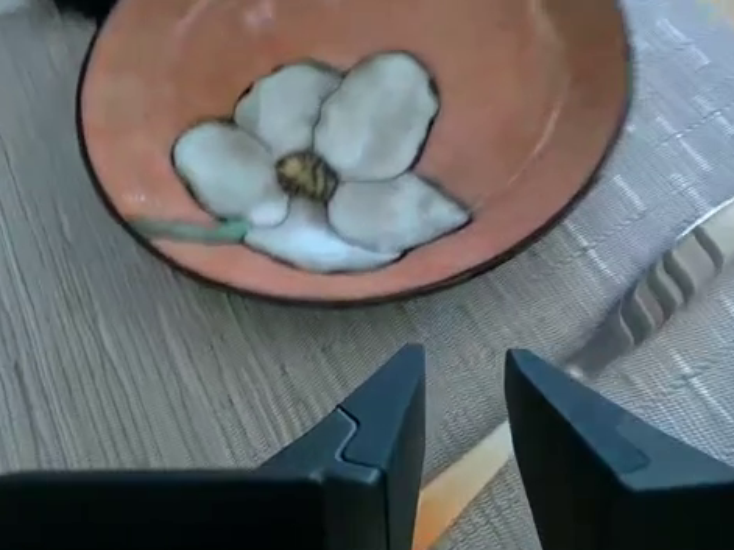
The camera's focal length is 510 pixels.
If you kept only the pixel columns with index below width / 2, would the knife near (670, 281) still be visible? -> no
Would pulling the knife near (670, 281) to the left bring it closer to the centre of the photo? -> yes
